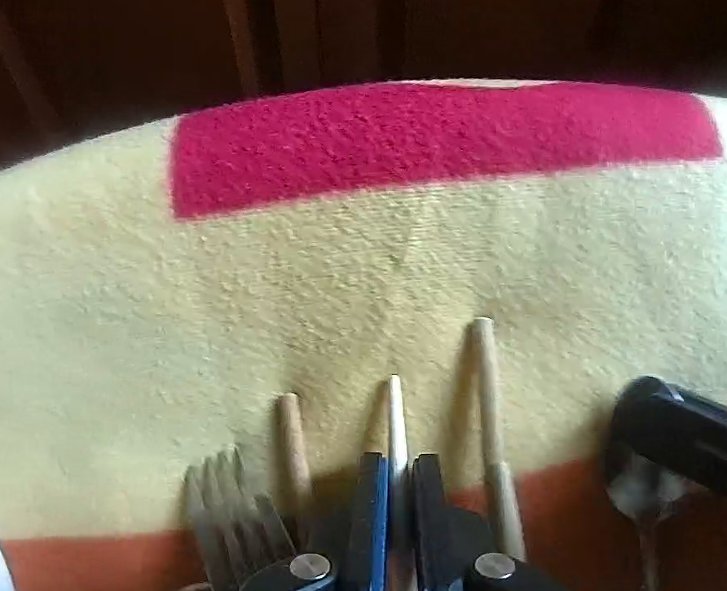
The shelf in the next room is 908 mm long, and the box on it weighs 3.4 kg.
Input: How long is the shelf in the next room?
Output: 908 mm
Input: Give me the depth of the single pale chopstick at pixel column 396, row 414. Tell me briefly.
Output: 12.5 cm.
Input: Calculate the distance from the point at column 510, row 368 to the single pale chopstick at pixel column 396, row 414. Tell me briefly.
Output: Best guess: 3.4 cm.
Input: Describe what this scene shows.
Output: A gripper with dark jaws reaches in from the bottom, around a thin pale stick. A few other slim sticks and some eating utensils lie nearby on a soft cream cloth with pink and orange-red areas. The background beyond the cloth is dark brown.
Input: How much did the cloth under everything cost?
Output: The photo can't show that.
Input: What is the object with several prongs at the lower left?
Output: A fork.
